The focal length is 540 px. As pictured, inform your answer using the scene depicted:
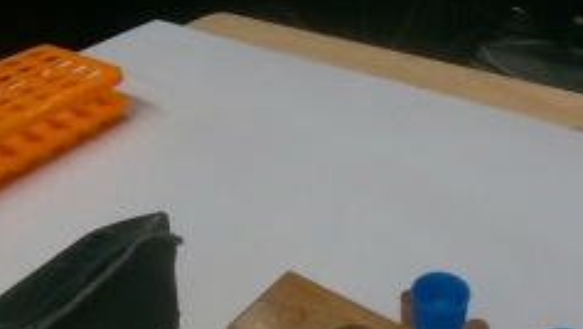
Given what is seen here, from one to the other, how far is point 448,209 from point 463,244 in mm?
36

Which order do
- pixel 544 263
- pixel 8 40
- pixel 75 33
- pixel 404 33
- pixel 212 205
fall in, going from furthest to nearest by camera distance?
pixel 404 33 > pixel 75 33 > pixel 8 40 > pixel 212 205 > pixel 544 263

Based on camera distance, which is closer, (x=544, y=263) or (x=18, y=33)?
(x=544, y=263)

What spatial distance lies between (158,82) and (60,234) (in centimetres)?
23.0

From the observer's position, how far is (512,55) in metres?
1.919

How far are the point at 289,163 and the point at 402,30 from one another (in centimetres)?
134.4

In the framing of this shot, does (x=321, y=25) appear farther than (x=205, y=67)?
Yes

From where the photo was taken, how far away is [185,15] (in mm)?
1622

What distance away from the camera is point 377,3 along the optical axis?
164.5 centimetres

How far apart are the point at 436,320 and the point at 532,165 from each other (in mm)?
281

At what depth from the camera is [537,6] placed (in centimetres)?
183.6

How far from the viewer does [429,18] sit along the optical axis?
1.654 metres

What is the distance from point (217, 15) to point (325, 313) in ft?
2.192

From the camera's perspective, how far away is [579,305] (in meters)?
0.270

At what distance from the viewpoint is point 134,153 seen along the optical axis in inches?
18.72

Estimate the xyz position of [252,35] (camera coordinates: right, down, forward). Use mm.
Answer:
(-46, -162, 706)

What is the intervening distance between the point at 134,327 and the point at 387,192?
12.44 inches

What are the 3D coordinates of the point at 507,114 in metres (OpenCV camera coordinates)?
(0.186, -0.044, 0.440)

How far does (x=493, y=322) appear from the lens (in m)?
0.272

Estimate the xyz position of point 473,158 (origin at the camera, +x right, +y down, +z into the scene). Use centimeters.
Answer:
(14.0, -0.5, 39.6)

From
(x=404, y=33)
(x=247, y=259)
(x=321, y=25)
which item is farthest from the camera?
(x=321, y=25)

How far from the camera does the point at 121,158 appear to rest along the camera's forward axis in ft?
1.546

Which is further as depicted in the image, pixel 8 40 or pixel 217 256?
pixel 8 40
